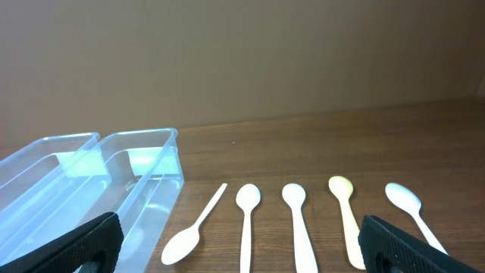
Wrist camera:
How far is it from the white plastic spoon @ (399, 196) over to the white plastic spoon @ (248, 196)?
Best guess: 8.3 inches.
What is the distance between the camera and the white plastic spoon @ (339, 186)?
The camera is 14.4 inches from the white plastic spoon @ (339, 186).
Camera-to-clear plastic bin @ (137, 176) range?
It's about 18.1 inches away.
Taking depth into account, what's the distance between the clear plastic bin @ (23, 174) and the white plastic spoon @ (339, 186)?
Somewhere around 20.3 inches.
